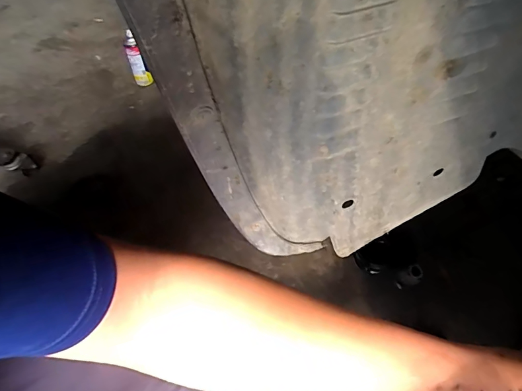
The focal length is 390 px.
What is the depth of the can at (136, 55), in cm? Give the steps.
Edges: (125, 30), (150, 85)
Actual span ≈ 18.7 cm
Span in the image = √((150 - 125)² + (85 - 30)²) = 60 px
Distance = focal length · actual span / span in the image = 390 · 18.7 / 60 = 121.5 cm
